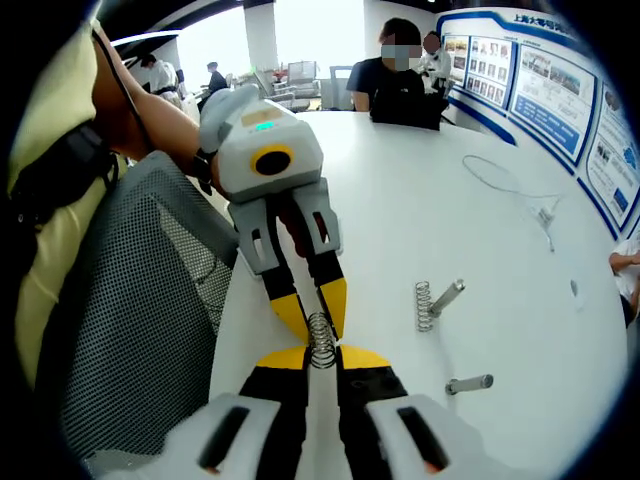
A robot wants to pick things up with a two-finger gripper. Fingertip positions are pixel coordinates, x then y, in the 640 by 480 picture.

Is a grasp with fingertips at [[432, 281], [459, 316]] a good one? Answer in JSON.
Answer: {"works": true}

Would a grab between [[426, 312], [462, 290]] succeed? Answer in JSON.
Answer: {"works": true}

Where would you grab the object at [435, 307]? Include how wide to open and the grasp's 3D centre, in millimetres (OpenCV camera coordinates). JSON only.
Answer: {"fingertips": [[438, 279], [450, 322]], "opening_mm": 46, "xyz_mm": [114, 50, 170]}

